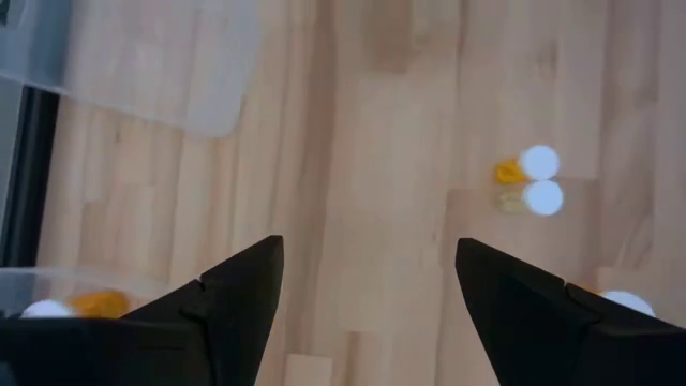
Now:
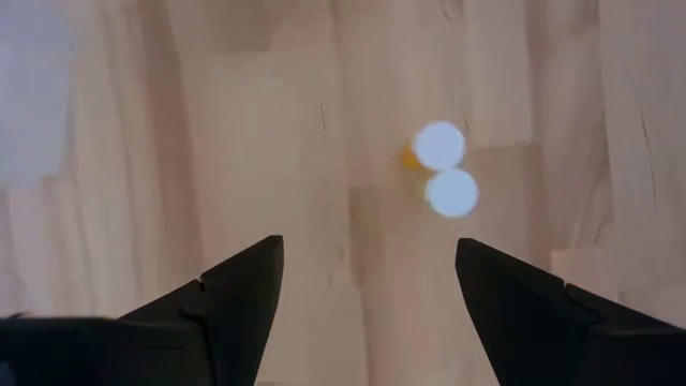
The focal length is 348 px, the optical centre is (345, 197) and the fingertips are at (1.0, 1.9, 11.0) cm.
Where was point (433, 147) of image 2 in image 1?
[535, 162]
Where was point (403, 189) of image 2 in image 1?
[491, 195]
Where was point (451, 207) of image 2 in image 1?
[541, 207]
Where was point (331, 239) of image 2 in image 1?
[428, 226]
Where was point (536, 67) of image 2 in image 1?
[605, 125]
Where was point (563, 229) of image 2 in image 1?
[610, 251]
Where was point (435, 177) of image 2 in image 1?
[533, 184]
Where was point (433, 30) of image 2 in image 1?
[532, 83]
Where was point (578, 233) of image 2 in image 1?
[622, 256]
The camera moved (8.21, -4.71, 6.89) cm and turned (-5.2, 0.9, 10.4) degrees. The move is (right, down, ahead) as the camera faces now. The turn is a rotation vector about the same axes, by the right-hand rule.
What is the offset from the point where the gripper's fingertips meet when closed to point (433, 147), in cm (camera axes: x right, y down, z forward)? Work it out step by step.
In image 1: (535, 162)
Lens distortion: small
Without the rotation = (535, 162) rotated by (5.2, -0.9, -10.4) degrees = (519, 97)
Disparity in x = 519 - 433 = 86 px
Pixels from centre = 519 - 345 = 174 px
Depth = (focal length * move right - pixels from centre * move ahead) / disparity = (348 * 8.21 - 174 * 6.89) / 86 = (2857.08 - 1198.86) / 86 = 1658.22 / 86 = 19.3 cm
Right of the camera = (x - centre x) * depth / focal length = (433 - 345) * 19.3 / 348 = 4.9 cm
Down from the camera = (y - centre y) * depth / focal length = (147 - 197) * 19.3 / 348 = -2.8 cm
From the fingertips = (right, down, depth) - fingertips = (4.9, -2.8, 19.3) - (1.0, 1.9, 11.0) = (3.9, -4.7, 8.3) cm
Would closing now pinch that exact spot? no
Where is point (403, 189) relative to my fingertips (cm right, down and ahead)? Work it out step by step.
In image 1: (491, 195)
Lens distortion: small
Without the rotation = (491, 195) rotated by (5.2, -0.9, -10.4) degrees = (480, 138)
Disparity in x = 480 - 403 = 77 px
Pixels from centre = 480 - 345 = 135 px
Depth = (focal length * move right - pixels from centre * move ahead) / disparity = (348 * 8.21 - 135 * 6.89) / 77 = (2857.08 - 930.15) / 77 = 1926.93 / 77 = 25.0 cm
Right of the camera = (x - centre x) * depth / focal length = (403 - 345) * 25.0 / 348 = 4.2 cm
Down from the camera = (y - centre y) * depth / focal length = (189 - 197) * 25.0 / 348 = -0.6 cm
From the fingertips = (right, down, depth) - fingertips = (4.2, -0.6, 25.0) - (1.0, 1.9, 11.0) = (3.2, -2.5, 14.0) cm
Would closing now pinch that exact spot? no
